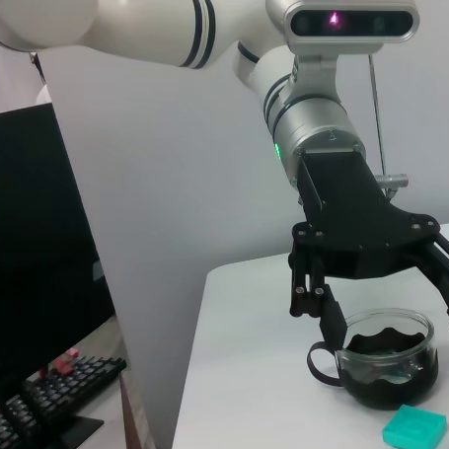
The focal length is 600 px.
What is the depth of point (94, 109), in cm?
76.1
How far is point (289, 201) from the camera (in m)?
0.805
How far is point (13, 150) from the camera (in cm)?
76.2
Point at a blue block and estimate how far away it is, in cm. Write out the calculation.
Position in the image: (414, 429)
Opposite edges: (389, 422), (440, 437)
Size in pixels = sqrt((440 - 389)**2 + (437 - 422)**2) = 53 px
Physical size ~ 3.3 cm
Distance = focal length * physical size / size in pixels = 600 * 3.3 / 53 = 37.4 cm
